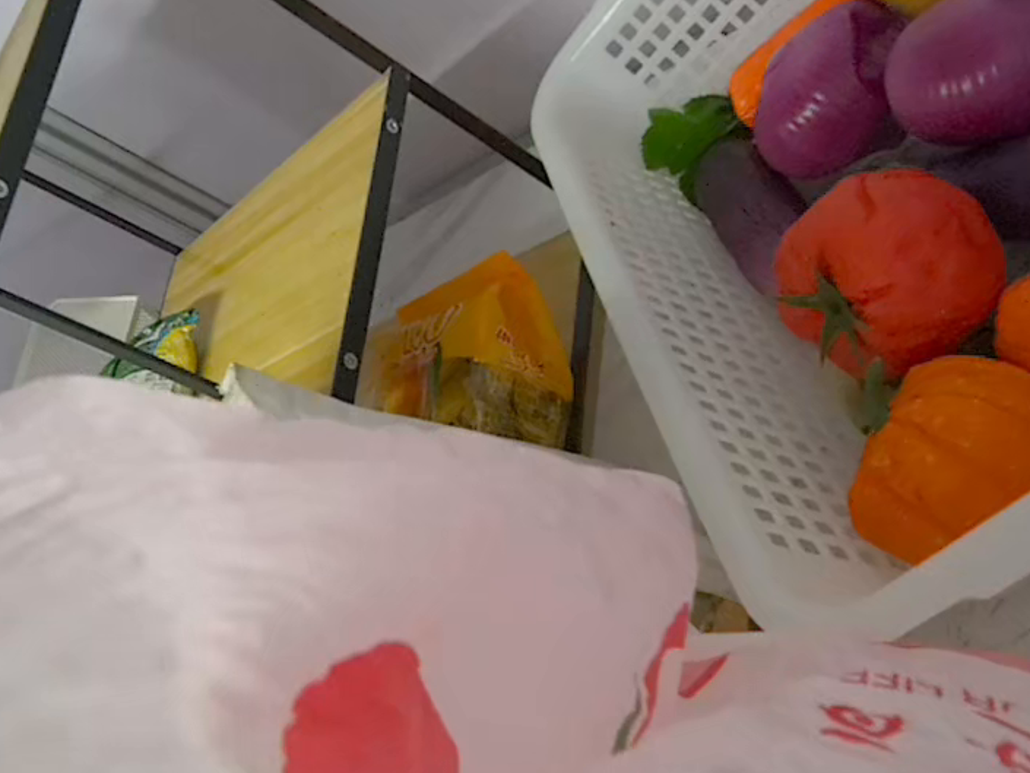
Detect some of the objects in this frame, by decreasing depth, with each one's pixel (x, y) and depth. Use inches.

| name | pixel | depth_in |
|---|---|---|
| yellow snack bag | [484, 351] | 21.5 |
| purple eggplant | [748, 205] | 18.3 |
| red tomato | [897, 269] | 13.8 |

